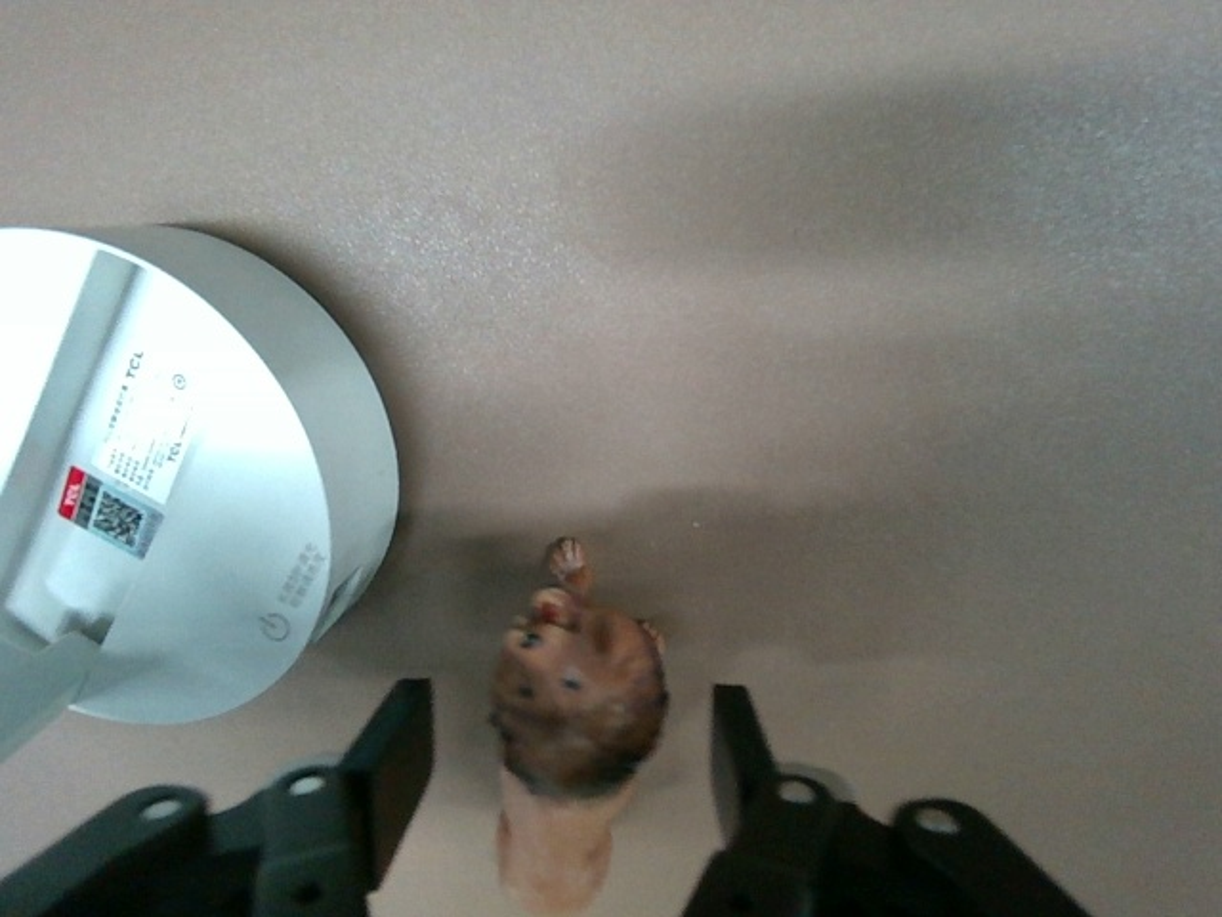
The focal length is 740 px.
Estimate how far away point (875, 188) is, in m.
0.154
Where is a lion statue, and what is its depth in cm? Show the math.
Pixel: (577, 713)
Endpoints: (490, 710), (653, 751)
Size in pixels = sqrt((653 - 490)**2 + (751 - 710)**2) = 168 px
True size ~ 3.0 cm
Depth = focal length * true size / size in pixels = 740 * 3.0 / 168 = 13.2 cm
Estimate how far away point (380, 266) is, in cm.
17.1
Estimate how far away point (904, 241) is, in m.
0.156
